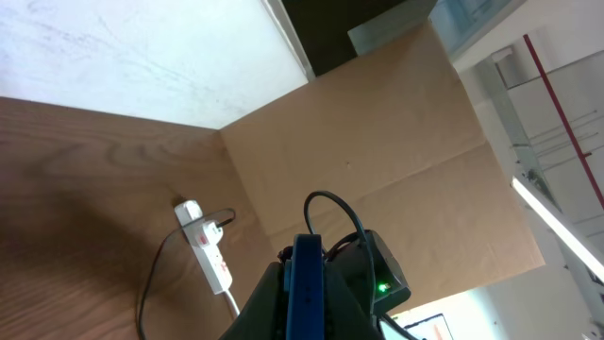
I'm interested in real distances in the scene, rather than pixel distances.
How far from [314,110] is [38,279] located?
800mm

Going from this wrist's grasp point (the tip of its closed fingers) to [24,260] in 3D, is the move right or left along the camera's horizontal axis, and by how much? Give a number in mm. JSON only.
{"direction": "left", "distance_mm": 315}

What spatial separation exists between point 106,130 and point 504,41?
9.526 feet

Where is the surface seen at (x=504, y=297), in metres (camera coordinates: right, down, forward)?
(2.068, 1.321, 3.137)

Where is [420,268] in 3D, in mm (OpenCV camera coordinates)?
(367, 311, 966)

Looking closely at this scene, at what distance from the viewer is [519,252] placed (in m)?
0.906

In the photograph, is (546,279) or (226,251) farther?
(546,279)

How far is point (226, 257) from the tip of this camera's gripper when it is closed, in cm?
72.1

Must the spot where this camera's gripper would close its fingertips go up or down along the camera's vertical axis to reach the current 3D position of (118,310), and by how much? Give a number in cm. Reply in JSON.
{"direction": "down", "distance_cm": 16.2}

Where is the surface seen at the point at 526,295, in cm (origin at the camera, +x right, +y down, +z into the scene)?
(227.1, 127.9, 310.5)

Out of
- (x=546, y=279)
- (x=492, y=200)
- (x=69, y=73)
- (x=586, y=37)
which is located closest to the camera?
(x=69, y=73)

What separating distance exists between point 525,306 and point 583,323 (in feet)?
1.745

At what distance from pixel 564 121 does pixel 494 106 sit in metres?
0.637

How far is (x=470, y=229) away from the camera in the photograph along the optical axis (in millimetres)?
931

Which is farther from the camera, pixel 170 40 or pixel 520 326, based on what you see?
pixel 520 326

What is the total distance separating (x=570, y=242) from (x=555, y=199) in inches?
15.14

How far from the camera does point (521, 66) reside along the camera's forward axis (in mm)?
2665

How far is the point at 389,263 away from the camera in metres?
0.266

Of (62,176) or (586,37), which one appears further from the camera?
(586,37)

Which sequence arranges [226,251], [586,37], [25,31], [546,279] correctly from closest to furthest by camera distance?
[25,31] → [226,251] → [586,37] → [546,279]

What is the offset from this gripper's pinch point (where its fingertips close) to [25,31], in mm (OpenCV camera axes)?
(-288, -177, 220)

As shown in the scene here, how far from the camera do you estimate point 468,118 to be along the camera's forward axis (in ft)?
2.975

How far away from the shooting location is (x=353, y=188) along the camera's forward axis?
0.996m

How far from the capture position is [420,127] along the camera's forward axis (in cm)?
93.7

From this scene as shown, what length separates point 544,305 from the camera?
3.079 meters

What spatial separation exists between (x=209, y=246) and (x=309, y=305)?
638 mm

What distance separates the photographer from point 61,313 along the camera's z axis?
0.354 metres
